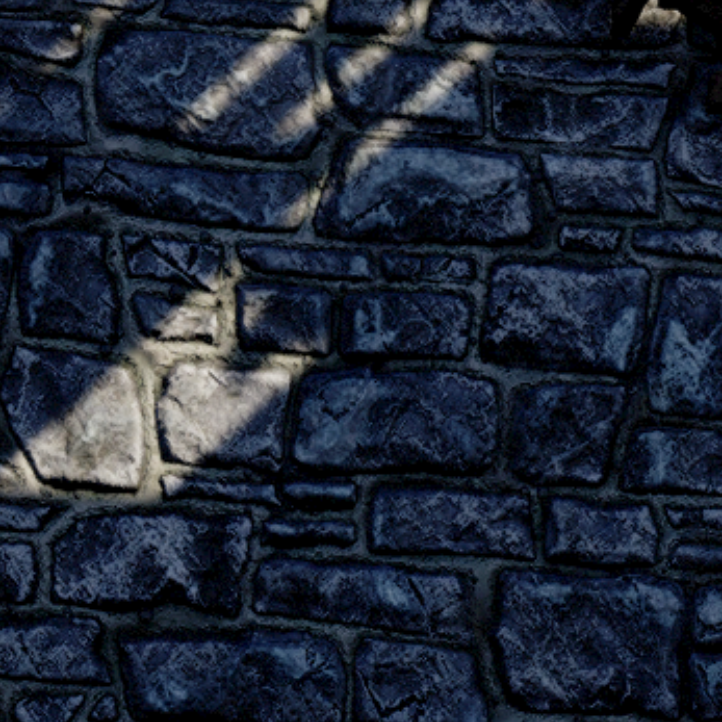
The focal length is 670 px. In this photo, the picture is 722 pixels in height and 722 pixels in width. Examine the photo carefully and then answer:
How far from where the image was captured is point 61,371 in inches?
154

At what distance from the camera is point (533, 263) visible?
3.74 meters

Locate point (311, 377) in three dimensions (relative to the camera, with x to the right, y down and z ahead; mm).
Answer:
(-267, 116, 3787)

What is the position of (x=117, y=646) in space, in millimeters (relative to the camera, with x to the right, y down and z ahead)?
(-1385, 1643, 3745)

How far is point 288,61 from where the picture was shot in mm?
3948

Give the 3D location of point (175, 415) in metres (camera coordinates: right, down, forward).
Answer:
(-1.02, 0.33, 3.83)

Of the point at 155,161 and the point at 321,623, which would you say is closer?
the point at 321,623

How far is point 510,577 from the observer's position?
11.8ft

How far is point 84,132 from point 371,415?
2186mm

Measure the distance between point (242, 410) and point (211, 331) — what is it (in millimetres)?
468

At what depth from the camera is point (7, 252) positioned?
13.1 feet

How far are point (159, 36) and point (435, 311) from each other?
2.09m

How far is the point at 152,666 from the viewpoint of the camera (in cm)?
372

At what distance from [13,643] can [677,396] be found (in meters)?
4.02

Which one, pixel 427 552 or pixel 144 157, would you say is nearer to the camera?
pixel 427 552

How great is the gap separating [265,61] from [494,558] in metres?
3.01

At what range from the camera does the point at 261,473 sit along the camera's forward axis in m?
3.76

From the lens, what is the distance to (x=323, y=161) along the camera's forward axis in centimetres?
389

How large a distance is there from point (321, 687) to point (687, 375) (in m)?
2.73

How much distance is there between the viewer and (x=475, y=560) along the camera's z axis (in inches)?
142

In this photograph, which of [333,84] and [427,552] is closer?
[427,552]
